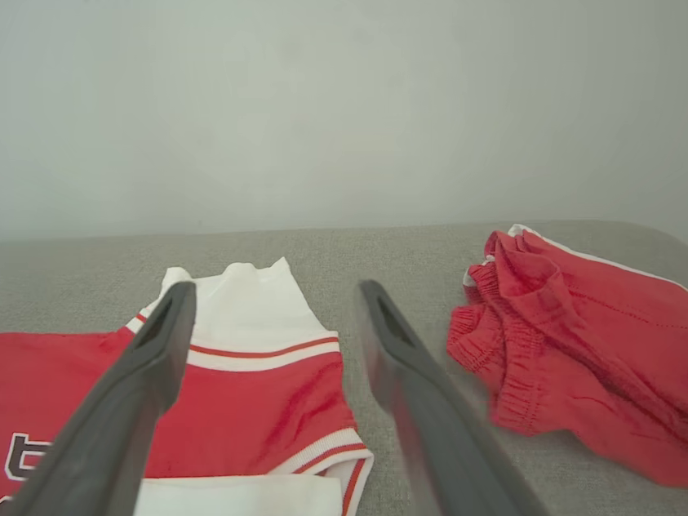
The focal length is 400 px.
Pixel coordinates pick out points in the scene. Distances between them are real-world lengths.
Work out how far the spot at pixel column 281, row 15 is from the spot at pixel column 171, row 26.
~0.124 m.
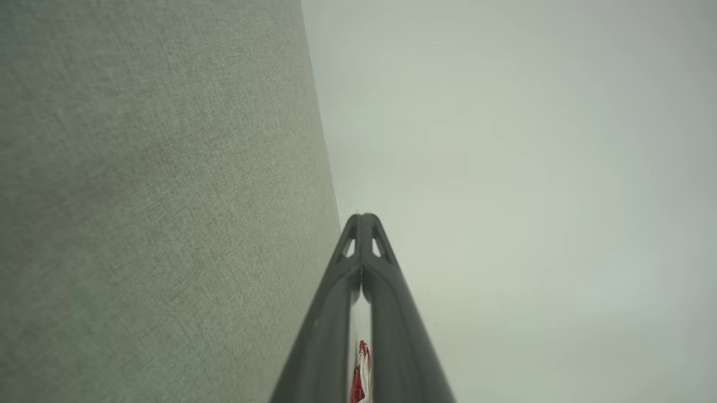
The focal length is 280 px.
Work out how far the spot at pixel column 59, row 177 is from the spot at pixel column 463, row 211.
~0.589 m.
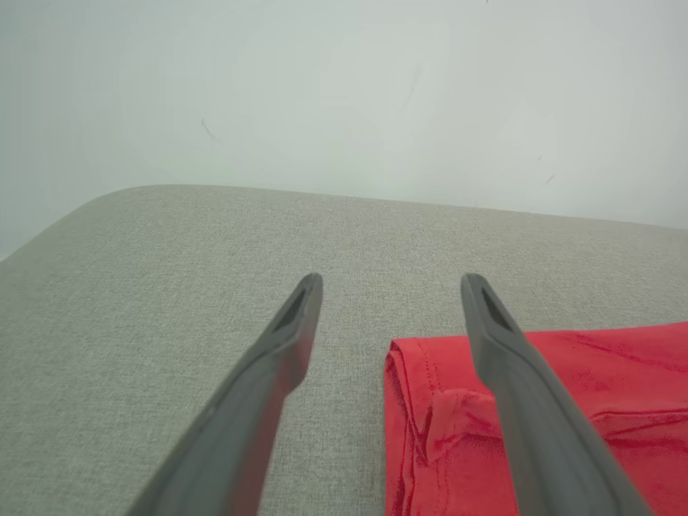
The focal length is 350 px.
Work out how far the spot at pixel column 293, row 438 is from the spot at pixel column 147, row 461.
~0.067 m.
